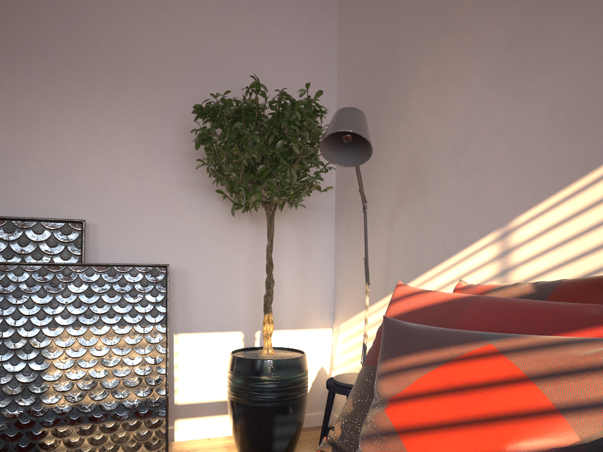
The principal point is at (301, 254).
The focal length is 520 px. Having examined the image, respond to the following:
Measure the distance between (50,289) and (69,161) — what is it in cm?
70

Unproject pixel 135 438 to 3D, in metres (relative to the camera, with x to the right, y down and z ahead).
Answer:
(-0.84, 0.93, 2.65)

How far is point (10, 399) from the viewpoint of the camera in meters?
2.47

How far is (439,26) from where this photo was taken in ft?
7.85

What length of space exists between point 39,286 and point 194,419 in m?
1.14

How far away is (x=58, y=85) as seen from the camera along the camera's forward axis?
2787 millimetres

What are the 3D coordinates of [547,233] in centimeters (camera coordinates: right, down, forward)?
(85, -7, 179)

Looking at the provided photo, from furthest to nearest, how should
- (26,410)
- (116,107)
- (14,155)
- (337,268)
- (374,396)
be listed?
(337,268)
(116,107)
(14,155)
(26,410)
(374,396)

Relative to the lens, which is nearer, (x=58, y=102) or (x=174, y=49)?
(x=58, y=102)

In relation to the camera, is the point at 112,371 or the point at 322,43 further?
the point at 322,43

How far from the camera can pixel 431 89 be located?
7.98 ft

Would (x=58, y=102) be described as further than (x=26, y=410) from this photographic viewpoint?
Yes

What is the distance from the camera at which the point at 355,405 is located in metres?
1.45

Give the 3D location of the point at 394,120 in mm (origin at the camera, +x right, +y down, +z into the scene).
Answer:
(489, -704, 2730)

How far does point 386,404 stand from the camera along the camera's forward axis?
1132 millimetres

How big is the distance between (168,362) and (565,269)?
195 cm

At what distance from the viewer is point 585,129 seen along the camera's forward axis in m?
1.67

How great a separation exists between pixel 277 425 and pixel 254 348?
52 centimetres

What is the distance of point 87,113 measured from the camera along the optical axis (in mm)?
2839

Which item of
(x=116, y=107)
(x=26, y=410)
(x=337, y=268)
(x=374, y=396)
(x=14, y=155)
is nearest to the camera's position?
(x=374, y=396)

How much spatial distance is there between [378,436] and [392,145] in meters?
1.94

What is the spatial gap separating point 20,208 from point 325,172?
63.6 inches

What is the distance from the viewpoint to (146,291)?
9.09 ft
